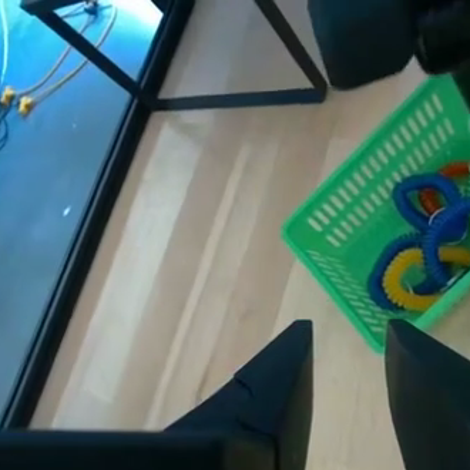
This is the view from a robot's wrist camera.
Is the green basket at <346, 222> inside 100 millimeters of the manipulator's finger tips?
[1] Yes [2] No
[2]
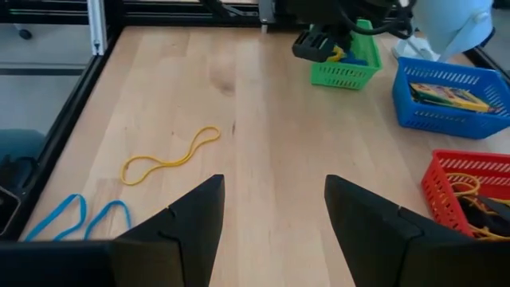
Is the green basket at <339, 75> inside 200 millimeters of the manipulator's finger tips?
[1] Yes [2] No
[2]
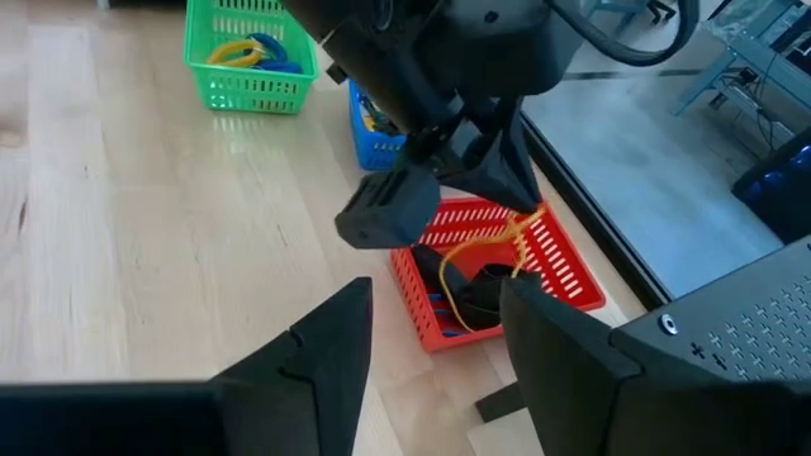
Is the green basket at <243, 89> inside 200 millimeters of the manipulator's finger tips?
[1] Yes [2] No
[2]
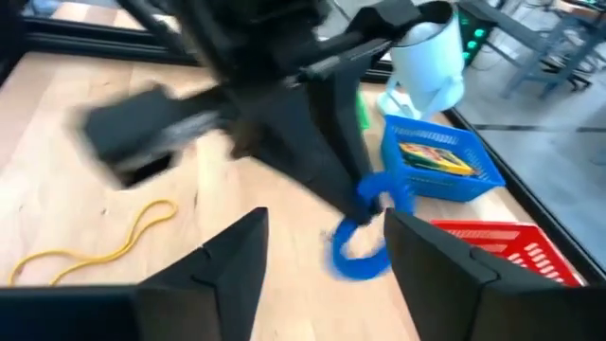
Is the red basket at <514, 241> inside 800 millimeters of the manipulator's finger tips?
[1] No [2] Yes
[2]
